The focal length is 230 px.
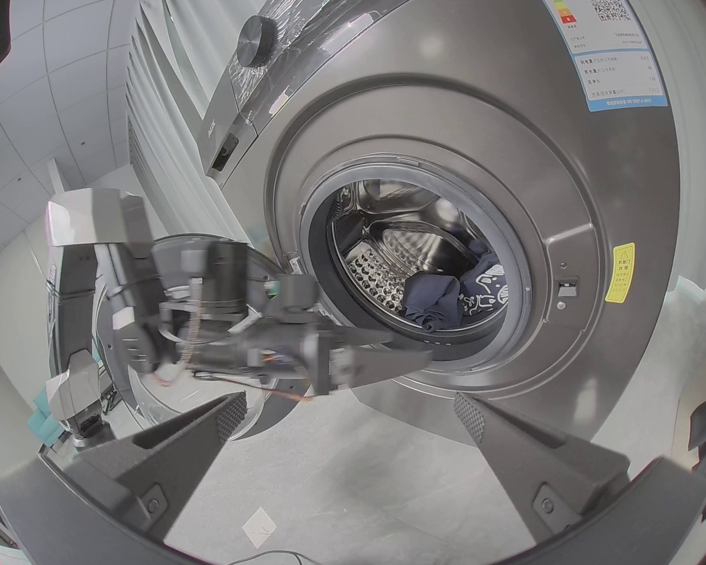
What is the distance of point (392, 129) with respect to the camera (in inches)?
6.77

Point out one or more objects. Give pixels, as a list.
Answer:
- cable [299, 558]

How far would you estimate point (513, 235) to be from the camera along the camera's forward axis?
0.16 meters

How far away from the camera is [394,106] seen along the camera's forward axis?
156 mm

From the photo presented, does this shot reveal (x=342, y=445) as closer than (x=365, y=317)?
No

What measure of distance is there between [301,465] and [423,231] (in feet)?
2.48

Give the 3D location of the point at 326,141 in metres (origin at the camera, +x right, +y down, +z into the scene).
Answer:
(-0.027, -0.150, 0.214)

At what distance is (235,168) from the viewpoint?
1.040 ft

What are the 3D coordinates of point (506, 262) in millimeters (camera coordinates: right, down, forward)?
(136, -17, 179)

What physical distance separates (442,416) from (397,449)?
198mm

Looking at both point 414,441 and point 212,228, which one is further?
point 212,228

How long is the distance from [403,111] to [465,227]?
37.0cm

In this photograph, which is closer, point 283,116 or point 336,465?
point 283,116

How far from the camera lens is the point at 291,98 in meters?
0.19

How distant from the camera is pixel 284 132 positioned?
0.729 ft

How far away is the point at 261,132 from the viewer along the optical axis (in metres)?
0.24

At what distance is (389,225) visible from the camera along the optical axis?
0.59 meters

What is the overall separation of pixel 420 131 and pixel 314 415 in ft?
2.73
